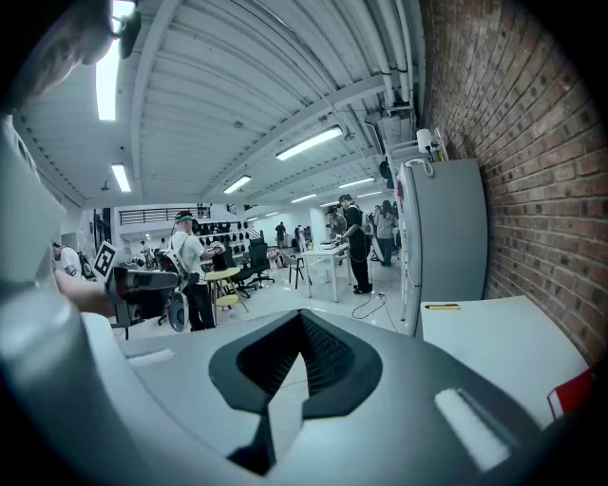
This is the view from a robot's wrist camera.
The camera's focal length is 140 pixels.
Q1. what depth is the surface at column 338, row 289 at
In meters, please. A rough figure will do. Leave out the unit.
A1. 2.52

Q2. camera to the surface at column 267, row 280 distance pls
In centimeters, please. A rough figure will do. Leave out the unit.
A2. 358

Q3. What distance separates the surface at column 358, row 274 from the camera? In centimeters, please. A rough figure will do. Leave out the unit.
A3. 220

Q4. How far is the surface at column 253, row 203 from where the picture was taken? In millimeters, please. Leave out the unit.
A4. 4554

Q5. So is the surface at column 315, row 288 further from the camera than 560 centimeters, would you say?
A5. Nope.

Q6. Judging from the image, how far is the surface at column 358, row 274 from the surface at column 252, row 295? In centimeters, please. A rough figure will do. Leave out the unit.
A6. 208

